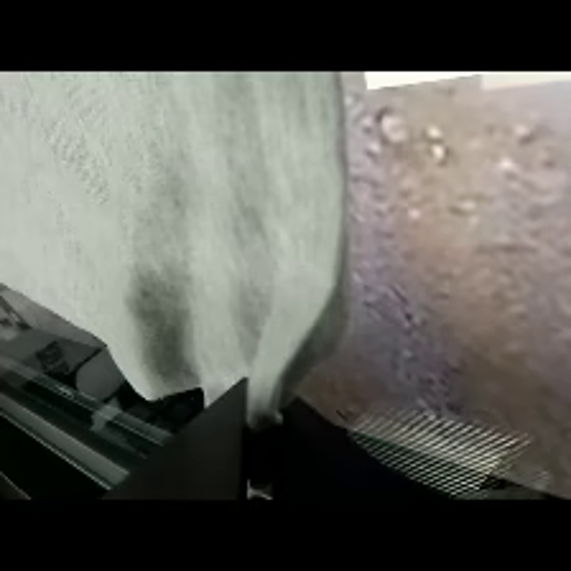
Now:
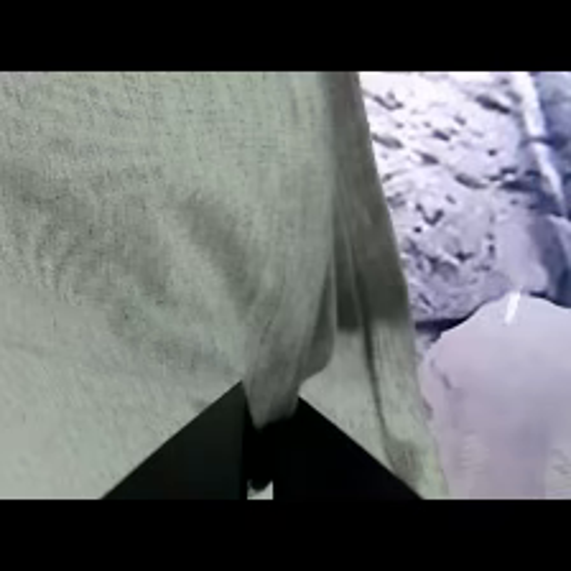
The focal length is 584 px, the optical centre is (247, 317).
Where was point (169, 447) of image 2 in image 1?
on the gripper
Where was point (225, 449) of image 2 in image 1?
on the gripper
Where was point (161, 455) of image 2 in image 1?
on the gripper
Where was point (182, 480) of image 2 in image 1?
on the gripper
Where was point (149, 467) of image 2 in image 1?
on the gripper
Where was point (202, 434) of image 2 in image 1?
on the gripper
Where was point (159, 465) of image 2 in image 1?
on the gripper
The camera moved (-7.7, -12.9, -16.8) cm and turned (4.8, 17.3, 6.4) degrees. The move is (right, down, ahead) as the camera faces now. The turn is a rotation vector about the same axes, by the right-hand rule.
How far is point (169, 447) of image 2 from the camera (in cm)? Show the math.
Same point in image 1: it moves with the camera, so can't triangulate
Estimated depth ≈ 11.9 cm
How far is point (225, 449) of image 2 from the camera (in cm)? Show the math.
Same point in image 1: it moves with the camera, so can't triangulate
Estimated depth ≈ 11.7 cm
